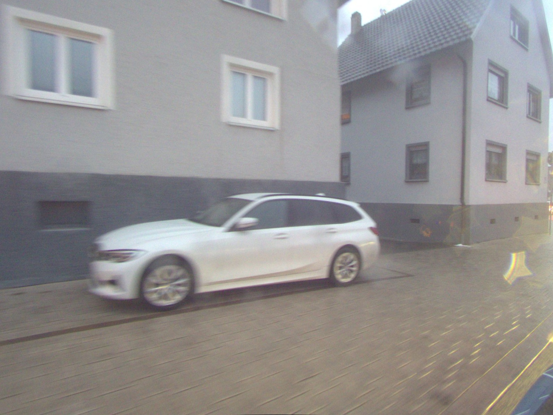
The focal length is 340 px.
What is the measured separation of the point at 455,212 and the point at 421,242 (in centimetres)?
150

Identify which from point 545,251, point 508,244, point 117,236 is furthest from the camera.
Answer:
point 508,244

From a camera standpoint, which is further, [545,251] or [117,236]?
[545,251]

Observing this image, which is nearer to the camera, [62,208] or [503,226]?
[62,208]

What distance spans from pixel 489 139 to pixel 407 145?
9.05 feet

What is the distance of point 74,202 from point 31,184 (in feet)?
2.03

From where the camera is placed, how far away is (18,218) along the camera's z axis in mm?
5100

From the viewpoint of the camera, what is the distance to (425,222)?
41.9 feet

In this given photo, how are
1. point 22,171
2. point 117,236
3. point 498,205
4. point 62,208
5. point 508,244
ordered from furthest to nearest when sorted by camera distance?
point 498,205, point 508,244, point 62,208, point 22,171, point 117,236

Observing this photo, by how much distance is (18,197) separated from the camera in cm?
509

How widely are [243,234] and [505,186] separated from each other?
1244 centimetres

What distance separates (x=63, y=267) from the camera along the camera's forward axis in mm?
5393

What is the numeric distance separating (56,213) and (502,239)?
13453mm

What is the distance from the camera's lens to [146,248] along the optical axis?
4039 mm

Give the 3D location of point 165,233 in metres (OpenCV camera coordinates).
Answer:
(-1.38, 0.32, 4.26)

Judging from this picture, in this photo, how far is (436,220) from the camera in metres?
12.7

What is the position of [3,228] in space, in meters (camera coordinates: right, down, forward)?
(-3.97, 0.29, 5.02)

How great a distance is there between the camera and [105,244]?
167 inches

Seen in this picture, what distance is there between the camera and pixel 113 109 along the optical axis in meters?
5.76

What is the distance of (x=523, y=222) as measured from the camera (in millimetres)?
14089

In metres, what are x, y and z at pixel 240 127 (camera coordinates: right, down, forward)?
(-0.72, -1.57, 6.96)

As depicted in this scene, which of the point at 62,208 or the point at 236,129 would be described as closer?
the point at 62,208

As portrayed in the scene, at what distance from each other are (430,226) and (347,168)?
506 cm
